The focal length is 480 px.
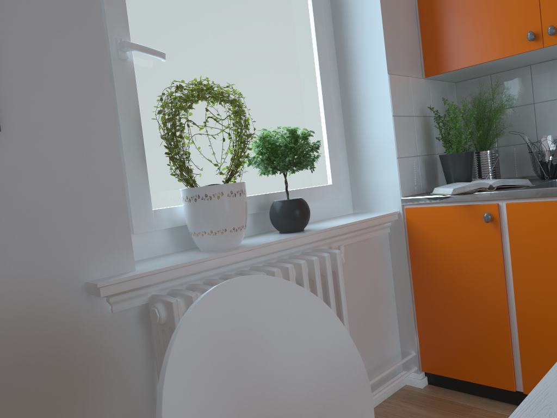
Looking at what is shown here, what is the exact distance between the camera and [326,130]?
2.20m

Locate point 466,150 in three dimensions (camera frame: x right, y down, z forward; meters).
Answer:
(0.92, -0.24, 2.20)

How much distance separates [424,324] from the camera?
2144mm

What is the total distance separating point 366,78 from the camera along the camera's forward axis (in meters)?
2.21

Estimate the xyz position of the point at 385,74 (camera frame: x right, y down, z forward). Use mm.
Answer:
(538, -574, 2139)

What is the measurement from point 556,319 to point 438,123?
99 cm

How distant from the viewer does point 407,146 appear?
2.21 m

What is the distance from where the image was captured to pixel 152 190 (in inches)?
61.9

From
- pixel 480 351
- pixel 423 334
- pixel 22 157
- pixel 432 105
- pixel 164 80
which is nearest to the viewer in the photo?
pixel 22 157

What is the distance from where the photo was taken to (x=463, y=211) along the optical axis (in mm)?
1957

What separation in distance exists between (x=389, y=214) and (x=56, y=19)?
1487 millimetres

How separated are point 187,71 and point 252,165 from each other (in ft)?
1.38

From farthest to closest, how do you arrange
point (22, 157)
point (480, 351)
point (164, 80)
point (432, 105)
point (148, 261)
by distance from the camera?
point (432, 105) > point (480, 351) > point (164, 80) > point (148, 261) > point (22, 157)

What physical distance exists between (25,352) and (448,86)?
7.49 feet

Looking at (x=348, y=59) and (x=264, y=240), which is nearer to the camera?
(x=264, y=240)

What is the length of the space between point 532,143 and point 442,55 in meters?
0.60

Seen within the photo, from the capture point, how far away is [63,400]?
3.88 feet

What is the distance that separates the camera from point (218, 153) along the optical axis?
177 centimetres

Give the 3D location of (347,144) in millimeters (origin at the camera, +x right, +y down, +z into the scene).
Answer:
(404, -285, 2325)

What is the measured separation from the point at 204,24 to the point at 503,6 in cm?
128

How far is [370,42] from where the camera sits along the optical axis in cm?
217

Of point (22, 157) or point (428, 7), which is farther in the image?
point (428, 7)

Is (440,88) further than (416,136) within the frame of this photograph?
Yes
